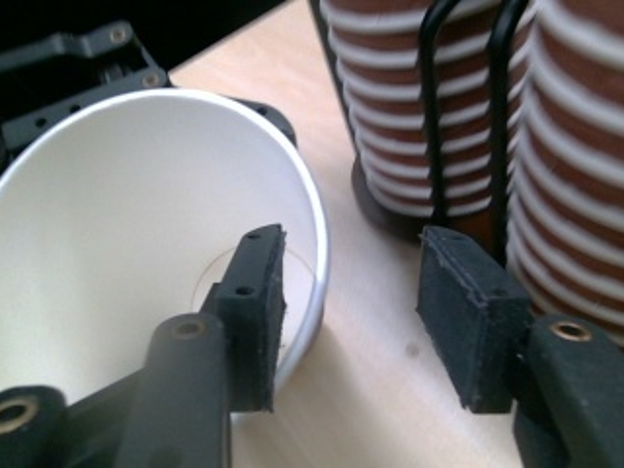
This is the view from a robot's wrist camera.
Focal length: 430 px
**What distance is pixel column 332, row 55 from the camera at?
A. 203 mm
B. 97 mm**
A

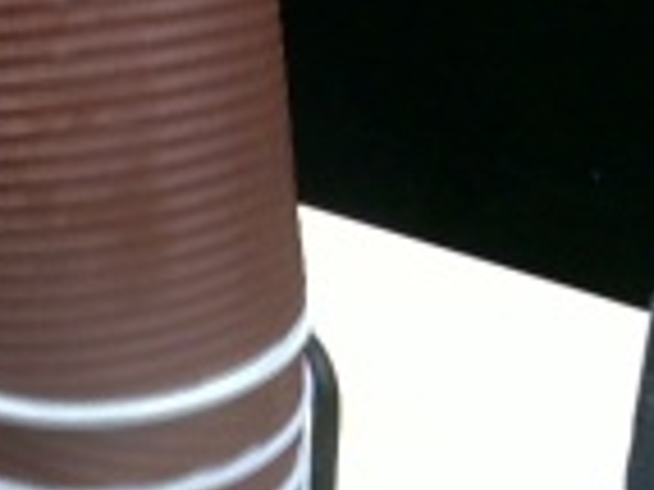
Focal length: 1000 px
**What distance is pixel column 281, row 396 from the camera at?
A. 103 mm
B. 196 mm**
B

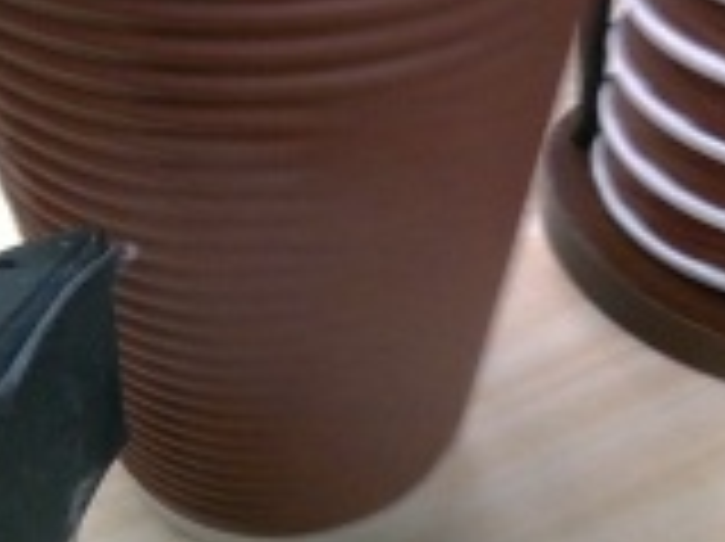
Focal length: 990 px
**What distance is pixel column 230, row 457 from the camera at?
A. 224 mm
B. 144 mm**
B

